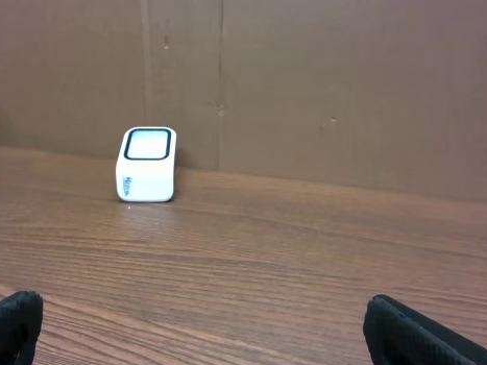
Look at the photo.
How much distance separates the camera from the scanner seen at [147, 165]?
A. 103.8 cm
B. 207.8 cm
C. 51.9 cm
C.
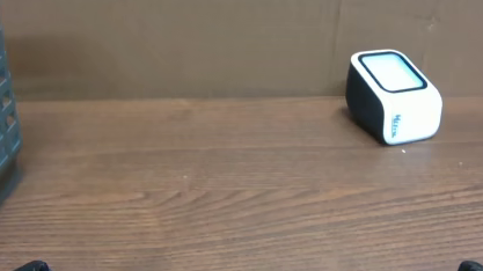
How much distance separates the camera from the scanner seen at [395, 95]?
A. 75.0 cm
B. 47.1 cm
B.
